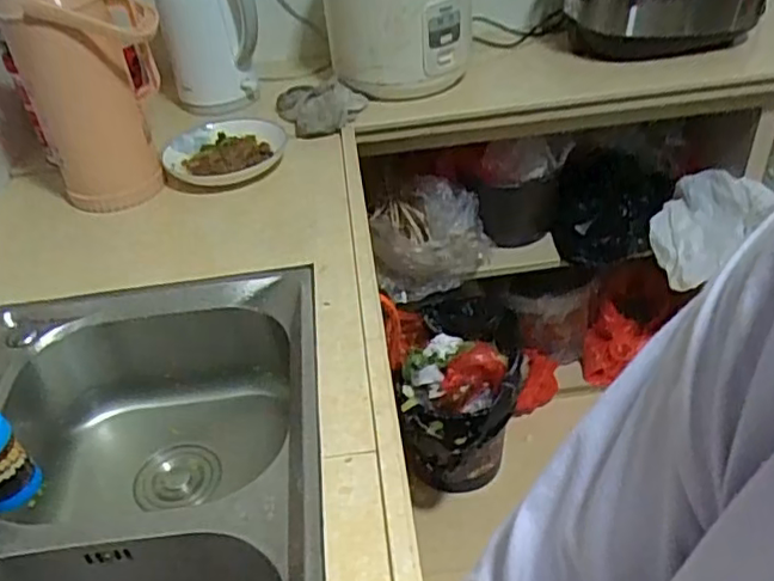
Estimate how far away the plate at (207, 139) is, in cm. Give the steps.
Edges: (161, 161), (287, 142)
Real size ≈ 21.6 cm
Size in pixels = sqrt((287 - 161)^2 + (161 - 142)^2) = 127 px
Focal length ≈ 710 px
Depth = focal length * real size / size in pixels = 710 * 21.6 / 127 = 120.8 cm
